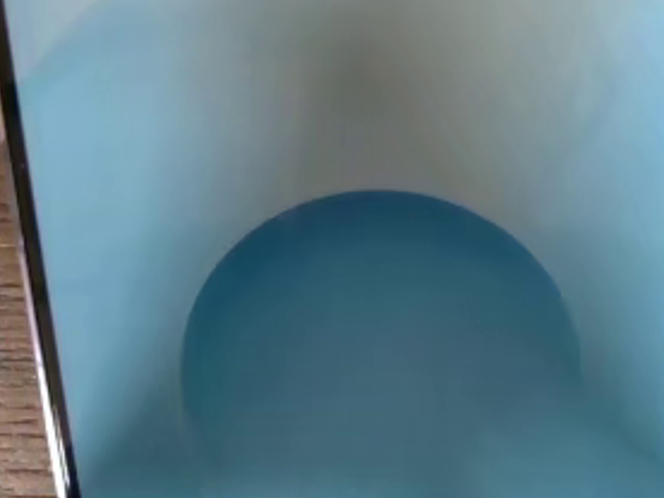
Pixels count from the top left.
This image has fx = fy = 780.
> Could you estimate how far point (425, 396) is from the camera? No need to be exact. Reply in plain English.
Its depth is about 3 inches.
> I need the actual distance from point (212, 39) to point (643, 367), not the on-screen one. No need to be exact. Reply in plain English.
That's roughly 2 inches.
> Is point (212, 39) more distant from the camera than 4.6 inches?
no
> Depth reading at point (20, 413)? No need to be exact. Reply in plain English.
Close to 4 inches.
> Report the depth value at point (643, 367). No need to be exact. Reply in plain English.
Approximately 3 inches.
